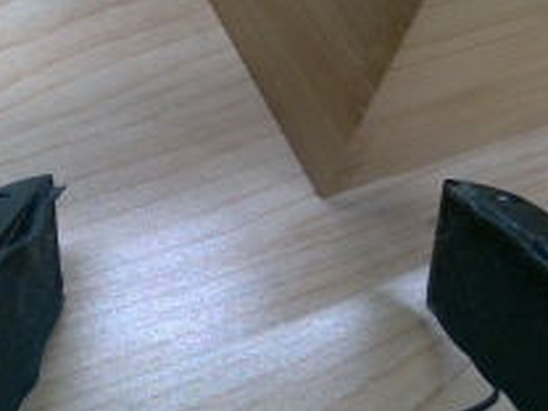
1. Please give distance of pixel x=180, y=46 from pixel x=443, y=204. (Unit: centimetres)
7 cm
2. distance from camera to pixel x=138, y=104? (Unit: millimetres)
124 mm
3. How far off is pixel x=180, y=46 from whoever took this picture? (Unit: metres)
0.13 m
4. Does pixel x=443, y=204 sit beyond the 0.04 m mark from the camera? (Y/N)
Y
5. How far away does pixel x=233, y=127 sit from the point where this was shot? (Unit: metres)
0.13 m
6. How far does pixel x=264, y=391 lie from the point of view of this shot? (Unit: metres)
0.10 m
